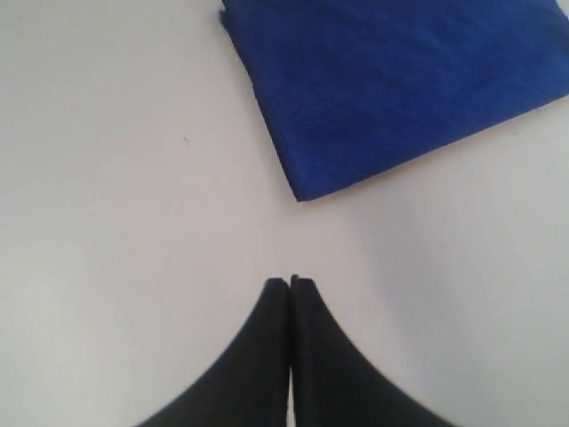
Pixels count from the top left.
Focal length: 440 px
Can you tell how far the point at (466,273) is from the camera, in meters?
It's about 0.374 meters away.

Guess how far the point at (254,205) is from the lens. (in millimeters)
About 359 millimeters.

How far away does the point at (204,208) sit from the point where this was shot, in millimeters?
Depth: 352 millimeters.

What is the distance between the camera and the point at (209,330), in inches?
Somewhere near 13.3 inches.

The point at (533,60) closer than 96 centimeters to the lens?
Yep.

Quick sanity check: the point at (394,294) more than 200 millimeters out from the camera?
Yep.

